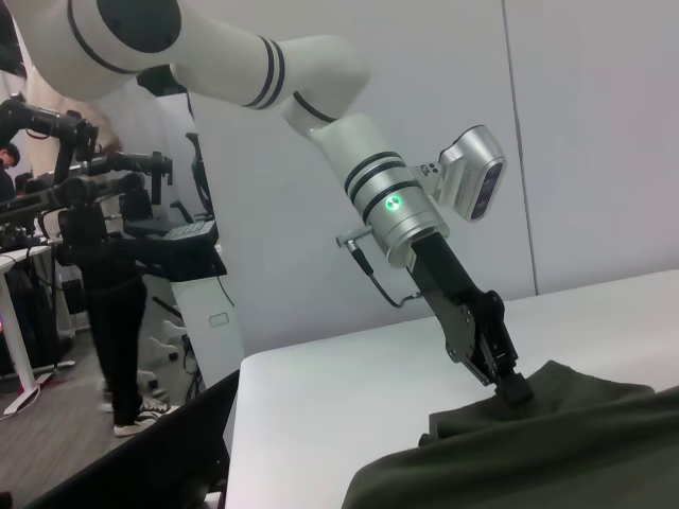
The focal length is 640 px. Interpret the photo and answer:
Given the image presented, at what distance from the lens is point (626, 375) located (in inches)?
21.70

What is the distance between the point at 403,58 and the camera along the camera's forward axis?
2.623 ft

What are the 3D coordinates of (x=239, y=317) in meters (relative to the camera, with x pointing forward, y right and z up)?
(0.842, -0.139, -0.079)

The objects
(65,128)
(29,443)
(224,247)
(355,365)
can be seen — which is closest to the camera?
(355,365)

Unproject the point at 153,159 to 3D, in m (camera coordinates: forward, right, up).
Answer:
(1.859, -0.553, 0.281)

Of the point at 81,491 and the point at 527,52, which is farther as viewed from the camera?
the point at 527,52

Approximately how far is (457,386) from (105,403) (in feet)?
8.831

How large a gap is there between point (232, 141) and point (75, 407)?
2538 millimetres

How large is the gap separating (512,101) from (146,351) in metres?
3.024

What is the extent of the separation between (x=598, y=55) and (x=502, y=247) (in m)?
0.268

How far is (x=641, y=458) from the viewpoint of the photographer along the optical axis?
0.400 metres

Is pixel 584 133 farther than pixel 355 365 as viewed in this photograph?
Yes

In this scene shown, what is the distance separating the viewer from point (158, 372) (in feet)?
10.870

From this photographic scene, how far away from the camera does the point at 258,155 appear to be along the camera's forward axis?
0.808 meters

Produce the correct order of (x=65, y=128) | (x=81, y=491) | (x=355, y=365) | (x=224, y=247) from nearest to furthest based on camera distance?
(x=81, y=491) < (x=355, y=365) < (x=224, y=247) < (x=65, y=128)

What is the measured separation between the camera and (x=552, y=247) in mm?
856

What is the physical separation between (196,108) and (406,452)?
1.778 feet

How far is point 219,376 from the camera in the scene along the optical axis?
1.640 m

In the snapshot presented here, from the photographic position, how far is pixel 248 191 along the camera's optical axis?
32.15 inches

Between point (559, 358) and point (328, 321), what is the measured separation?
0.326 m

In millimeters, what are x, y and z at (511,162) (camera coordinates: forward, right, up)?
(833, 215, 122)

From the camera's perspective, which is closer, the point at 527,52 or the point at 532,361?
the point at 532,361

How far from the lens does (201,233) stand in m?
1.547
